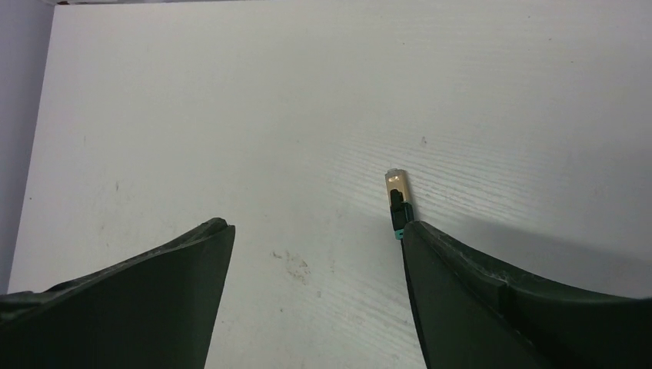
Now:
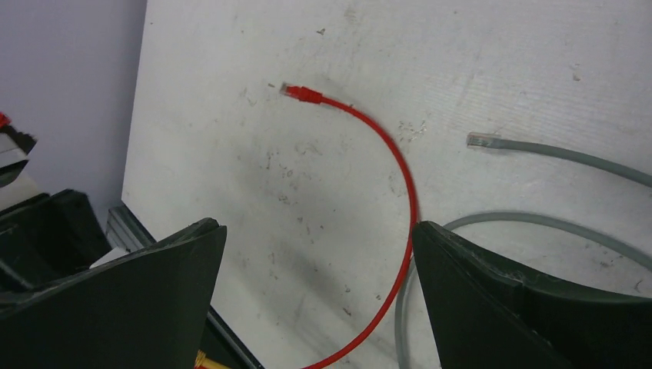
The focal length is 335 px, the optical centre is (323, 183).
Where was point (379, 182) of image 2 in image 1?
out of view
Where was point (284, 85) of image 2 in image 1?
hidden
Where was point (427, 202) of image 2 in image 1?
out of view
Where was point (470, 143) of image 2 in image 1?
out of view
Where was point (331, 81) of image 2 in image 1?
hidden
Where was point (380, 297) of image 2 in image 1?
out of view
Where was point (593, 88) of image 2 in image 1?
out of view
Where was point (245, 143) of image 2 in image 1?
out of view
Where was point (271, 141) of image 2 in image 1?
out of view
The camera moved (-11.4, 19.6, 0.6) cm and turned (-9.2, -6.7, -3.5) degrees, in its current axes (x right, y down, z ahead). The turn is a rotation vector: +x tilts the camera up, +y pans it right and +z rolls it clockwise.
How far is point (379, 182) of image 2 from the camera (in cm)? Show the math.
In image 1: out of view, so can't triangulate
Depth by eye ≈ 32.2 cm
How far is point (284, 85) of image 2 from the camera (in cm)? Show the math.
In image 1: hidden, so can't triangulate
Depth by eye ≈ 39.8 cm
